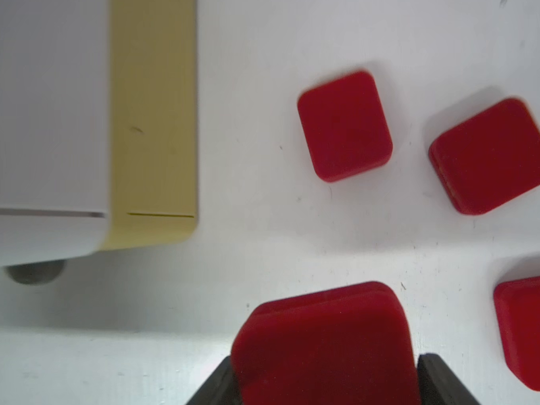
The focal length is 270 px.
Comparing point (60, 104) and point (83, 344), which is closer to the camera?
point (60, 104)

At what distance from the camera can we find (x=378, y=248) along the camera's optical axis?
0.584 ft

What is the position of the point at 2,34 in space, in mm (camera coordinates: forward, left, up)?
(104, 84, 50)

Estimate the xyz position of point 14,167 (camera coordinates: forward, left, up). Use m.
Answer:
(0.105, 0.083, 0.010)

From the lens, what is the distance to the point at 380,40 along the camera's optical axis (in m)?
0.184

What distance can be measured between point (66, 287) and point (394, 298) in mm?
267

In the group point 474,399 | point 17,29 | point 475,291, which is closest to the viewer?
point 474,399

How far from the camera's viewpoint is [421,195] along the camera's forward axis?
0.561 ft

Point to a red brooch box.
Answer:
(327, 334)

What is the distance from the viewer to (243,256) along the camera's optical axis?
206mm

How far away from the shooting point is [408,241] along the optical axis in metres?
0.172

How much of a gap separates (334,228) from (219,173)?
0.314 ft

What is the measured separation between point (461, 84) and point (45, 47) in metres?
0.220

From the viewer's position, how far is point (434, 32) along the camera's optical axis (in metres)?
0.174

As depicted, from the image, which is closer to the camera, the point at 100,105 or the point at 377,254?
the point at 100,105

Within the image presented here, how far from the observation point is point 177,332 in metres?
0.219

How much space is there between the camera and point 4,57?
104 millimetres

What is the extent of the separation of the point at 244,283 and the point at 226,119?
11.8cm
